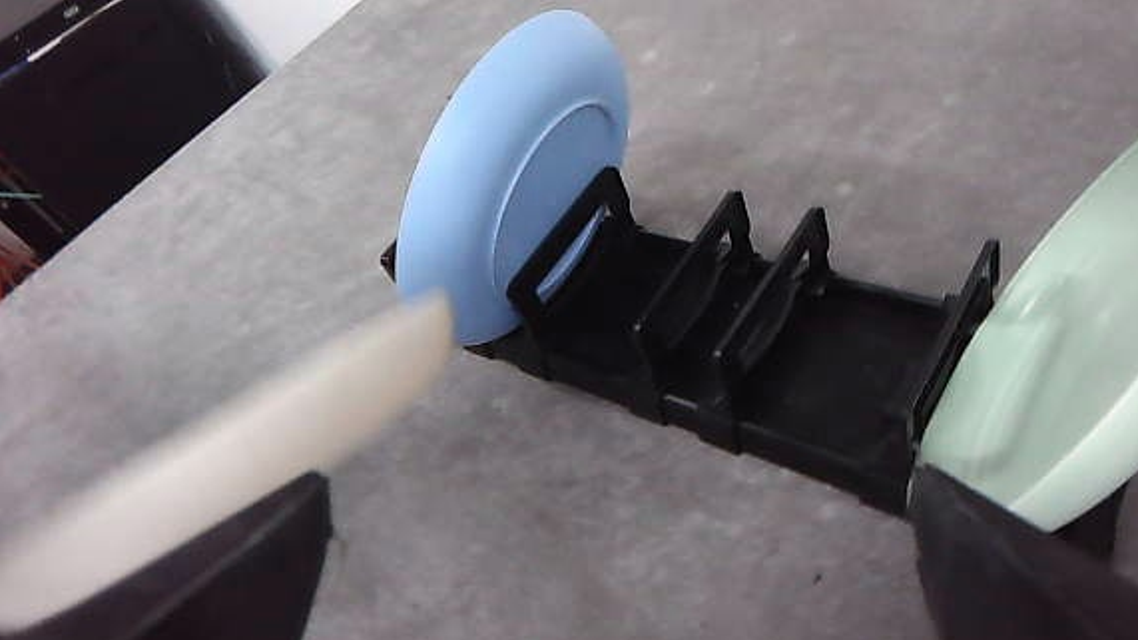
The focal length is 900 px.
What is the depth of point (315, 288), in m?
0.672
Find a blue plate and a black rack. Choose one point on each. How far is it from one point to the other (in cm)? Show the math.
Blue plate: at (535, 116), depth ≈ 43.7 cm
Black rack: at (810, 369), depth ≈ 47.1 cm
Gap across the image ≈ 18.9 cm
Depth gap = 47.1 − 43.7 = 3.4 cm
Straight-line distance = √(gap across the image² + depth gap²) = √(18.9² + 3.4²) = 19.2 cm
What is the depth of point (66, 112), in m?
1.552
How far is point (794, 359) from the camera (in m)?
0.478
